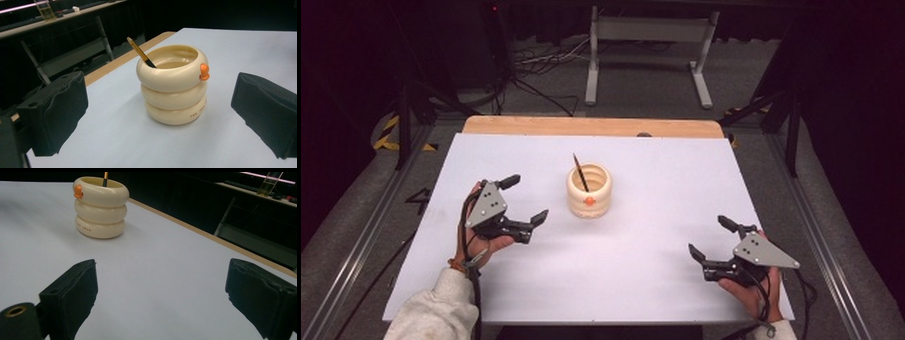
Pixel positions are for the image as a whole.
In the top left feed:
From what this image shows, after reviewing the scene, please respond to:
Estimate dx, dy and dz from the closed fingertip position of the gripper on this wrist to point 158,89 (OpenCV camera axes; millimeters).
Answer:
(3, 5, 89)

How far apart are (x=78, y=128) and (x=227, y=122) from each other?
0.249m

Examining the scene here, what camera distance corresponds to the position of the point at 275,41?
1.362 ft

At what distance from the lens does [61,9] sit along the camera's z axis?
151.0 centimetres

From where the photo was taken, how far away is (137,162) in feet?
0.657

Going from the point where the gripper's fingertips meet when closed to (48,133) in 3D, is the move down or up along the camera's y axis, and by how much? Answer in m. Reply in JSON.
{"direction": "down", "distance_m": 0.019}

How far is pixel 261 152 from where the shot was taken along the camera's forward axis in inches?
7.20

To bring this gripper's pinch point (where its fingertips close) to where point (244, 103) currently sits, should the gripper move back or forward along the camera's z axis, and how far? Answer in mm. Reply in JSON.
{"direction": "back", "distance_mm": 31}

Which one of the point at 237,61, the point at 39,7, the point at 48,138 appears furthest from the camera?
the point at 39,7

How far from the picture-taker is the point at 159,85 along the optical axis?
195 mm

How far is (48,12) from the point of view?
1065 millimetres

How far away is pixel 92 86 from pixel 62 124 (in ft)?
1.081

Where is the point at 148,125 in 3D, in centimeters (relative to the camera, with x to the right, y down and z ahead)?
(-0.1, 6.8, 24.9)

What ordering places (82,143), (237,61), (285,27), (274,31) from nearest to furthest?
(82,143)
(237,61)
(274,31)
(285,27)

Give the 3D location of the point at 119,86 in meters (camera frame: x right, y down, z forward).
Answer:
(-0.069, 0.005, 0.361)

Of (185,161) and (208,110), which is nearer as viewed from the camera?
(185,161)

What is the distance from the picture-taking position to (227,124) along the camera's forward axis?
22.5cm

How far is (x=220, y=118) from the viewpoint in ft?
0.771

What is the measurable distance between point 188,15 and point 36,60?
4.449ft

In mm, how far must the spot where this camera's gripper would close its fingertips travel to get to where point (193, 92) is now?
105

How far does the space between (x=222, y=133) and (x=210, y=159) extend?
0.044m

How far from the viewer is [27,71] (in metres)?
1.354

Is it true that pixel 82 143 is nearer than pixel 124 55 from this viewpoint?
Yes

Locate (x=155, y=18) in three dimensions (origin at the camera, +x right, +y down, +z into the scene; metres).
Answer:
(0.054, -0.546, 1.263)

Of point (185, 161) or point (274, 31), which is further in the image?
point (274, 31)

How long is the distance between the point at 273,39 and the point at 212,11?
450 millimetres

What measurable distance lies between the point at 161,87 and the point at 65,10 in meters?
1.486
